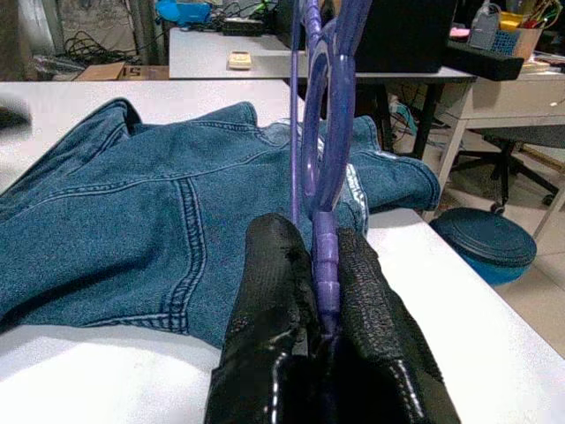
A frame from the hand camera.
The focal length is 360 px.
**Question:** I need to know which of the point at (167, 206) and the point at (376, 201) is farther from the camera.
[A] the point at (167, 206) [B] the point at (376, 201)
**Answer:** B

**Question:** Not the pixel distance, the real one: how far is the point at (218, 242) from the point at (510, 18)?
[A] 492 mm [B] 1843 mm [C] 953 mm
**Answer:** C

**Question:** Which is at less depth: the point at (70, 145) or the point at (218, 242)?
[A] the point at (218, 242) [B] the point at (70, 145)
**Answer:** A

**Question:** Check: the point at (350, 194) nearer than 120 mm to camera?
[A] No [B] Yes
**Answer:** A

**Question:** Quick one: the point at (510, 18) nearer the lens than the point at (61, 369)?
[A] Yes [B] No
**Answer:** B

